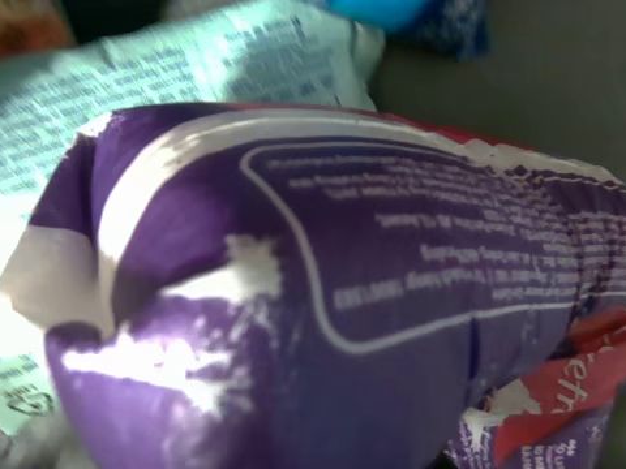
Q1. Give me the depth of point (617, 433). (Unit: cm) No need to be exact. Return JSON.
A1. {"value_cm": 21}

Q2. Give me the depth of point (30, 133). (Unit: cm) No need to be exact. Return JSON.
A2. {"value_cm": 8}

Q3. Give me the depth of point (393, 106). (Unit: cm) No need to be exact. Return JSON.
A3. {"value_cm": 14}

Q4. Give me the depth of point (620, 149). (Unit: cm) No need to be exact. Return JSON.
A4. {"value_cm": 15}

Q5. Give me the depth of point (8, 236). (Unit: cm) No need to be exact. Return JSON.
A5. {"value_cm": 8}

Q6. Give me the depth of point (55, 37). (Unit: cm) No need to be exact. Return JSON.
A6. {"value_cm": 9}

